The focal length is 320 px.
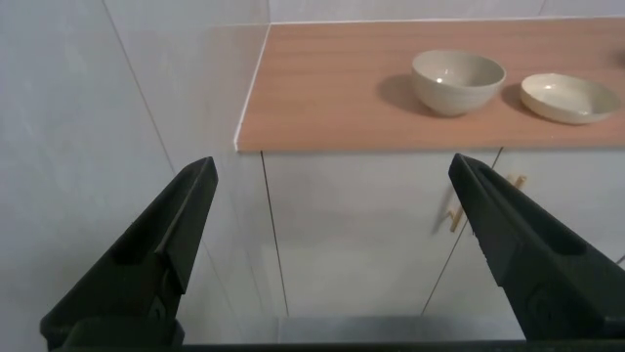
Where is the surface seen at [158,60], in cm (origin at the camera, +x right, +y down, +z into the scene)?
(-11.3, -8.8, 23.3)

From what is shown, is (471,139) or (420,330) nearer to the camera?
(471,139)

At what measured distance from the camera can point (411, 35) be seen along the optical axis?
0.79 meters

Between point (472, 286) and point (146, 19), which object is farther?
point (472, 286)

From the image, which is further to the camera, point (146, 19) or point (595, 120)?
point (595, 120)

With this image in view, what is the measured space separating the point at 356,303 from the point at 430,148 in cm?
61.4

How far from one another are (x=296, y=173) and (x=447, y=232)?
0.35 m

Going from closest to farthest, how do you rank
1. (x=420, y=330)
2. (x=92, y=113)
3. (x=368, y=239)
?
(x=92, y=113)
(x=368, y=239)
(x=420, y=330)

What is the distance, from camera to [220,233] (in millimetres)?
390

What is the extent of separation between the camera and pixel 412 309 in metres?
0.96

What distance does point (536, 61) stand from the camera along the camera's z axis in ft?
2.31

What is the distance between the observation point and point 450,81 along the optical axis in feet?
1.86

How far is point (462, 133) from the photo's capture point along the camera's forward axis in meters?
0.47

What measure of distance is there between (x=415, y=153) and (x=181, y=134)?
350 millimetres

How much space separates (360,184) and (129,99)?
0.40 meters

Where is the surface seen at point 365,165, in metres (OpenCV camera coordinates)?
(0.087, -0.022, 0.506)

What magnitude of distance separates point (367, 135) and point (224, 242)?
0.820 ft

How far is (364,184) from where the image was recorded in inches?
21.13

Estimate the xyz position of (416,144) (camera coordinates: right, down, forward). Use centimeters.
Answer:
(15.4, -5.1, 46.3)

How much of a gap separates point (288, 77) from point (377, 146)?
0.814 feet

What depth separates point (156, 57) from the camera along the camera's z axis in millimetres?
230

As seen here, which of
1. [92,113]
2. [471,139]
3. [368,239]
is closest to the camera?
[92,113]

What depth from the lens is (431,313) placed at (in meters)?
0.98
